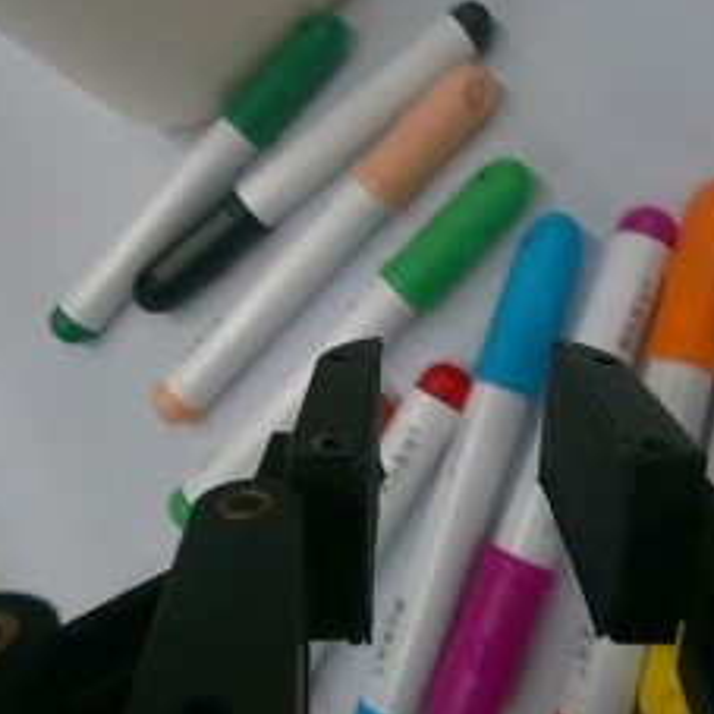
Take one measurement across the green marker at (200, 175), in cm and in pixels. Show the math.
Actual span ≈ 13.5 cm
Edge pixels: (56, 336), (340, 21)
Span in the image = √((340 − 56)² + (336 − 21)²) = 424 px
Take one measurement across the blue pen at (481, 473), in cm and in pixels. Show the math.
Actual span ≈ 1.4 cm
Edge pixels: (445, 461), (502, 481)
Span in the image = √((502 − 445)² + (481 − 461)²) = 60 px
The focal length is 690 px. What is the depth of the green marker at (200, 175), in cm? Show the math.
Depth = focal length × actual span ÷ span in the image = 690 × 13.5 ÷ 424 = 22.0 cm
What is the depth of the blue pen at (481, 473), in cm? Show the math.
Depth = focal length × actual span ÷ span in the image = 690 × 1.4 ÷ 60 = 16.1 cm
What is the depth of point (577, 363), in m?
0.094
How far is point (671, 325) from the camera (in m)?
0.155
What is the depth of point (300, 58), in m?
0.211
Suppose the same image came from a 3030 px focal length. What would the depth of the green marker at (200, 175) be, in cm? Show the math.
Depth = focal length × actual span ÷ span in the image = 3030 × 13.5 ÷ 424 = 96.5 cm
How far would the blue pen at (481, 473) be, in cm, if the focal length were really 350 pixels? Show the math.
Depth = focal length × actual span ÷ span in the image = 350 × 1.4 ÷ 60 = 8.2 cm
